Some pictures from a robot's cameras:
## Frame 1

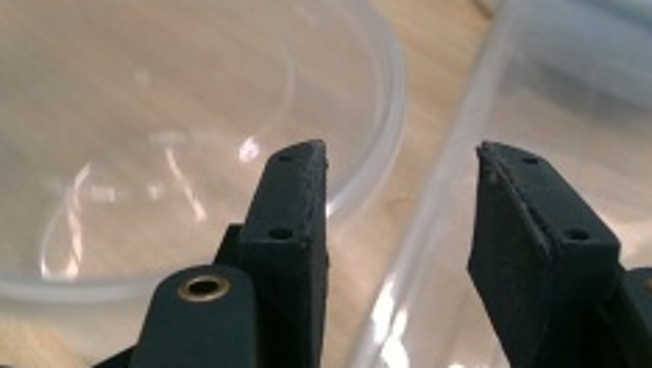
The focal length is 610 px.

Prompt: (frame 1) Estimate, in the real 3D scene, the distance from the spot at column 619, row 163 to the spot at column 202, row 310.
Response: 191 mm

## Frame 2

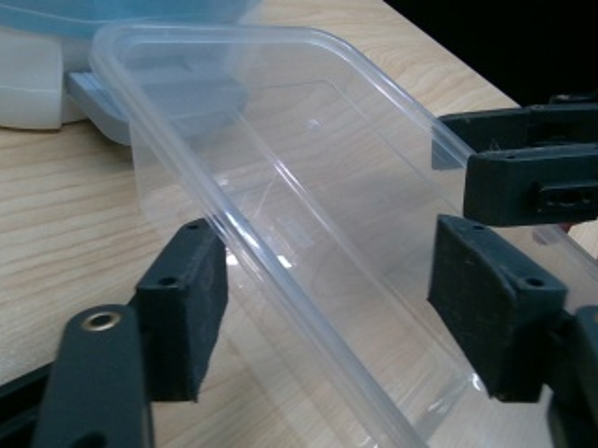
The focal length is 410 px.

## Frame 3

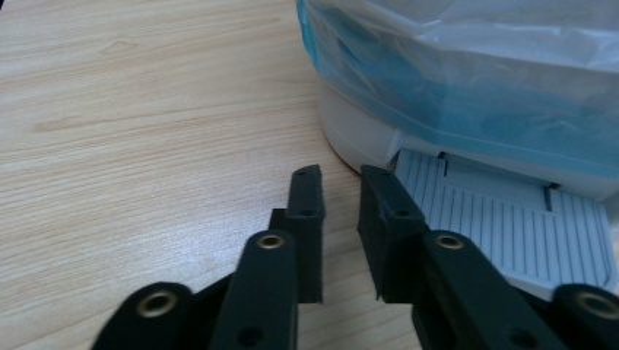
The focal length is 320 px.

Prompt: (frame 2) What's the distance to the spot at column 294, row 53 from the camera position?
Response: 175 mm

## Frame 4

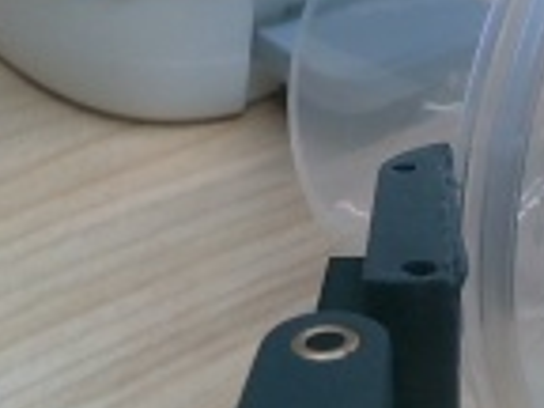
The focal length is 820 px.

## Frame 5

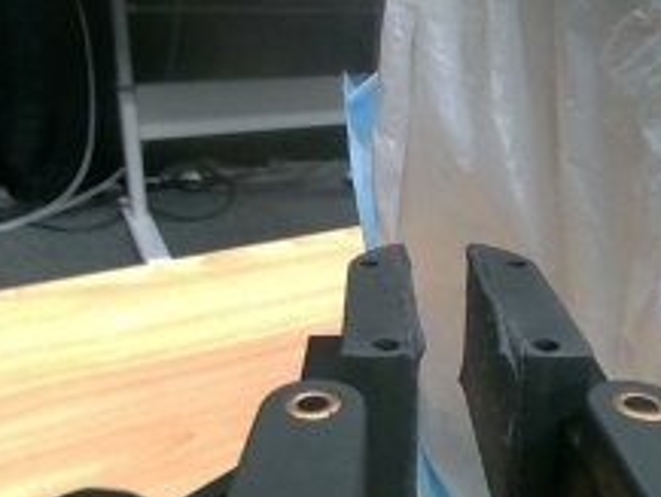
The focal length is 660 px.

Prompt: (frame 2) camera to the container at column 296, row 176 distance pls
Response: 204 mm

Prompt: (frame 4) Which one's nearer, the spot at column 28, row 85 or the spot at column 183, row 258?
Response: the spot at column 183, row 258

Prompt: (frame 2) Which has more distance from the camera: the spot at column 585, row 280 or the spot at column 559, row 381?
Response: the spot at column 585, row 280

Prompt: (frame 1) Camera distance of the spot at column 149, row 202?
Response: 200 mm

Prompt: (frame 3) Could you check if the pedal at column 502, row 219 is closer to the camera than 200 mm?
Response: yes

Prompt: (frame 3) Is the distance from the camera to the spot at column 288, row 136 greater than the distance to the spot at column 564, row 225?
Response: yes

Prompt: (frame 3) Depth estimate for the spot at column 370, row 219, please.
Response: 87 mm

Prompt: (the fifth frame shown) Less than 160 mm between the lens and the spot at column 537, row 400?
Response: yes

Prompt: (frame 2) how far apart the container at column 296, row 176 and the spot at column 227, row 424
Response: 121 mm

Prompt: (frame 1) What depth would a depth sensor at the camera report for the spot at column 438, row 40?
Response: 260 mm

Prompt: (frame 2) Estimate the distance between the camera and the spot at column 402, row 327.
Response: 172 mm

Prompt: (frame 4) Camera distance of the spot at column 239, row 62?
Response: 221 mm

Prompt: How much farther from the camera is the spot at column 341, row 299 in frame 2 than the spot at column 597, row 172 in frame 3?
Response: 78 mm

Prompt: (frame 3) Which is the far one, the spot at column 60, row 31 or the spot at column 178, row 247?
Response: the spot at column 60, row 31

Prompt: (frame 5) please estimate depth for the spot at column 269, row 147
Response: 2240 mm

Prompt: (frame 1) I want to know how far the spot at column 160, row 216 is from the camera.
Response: 196 mm

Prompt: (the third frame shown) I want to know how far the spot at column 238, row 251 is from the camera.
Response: 124 mm

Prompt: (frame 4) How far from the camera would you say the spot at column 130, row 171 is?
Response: 221 mm

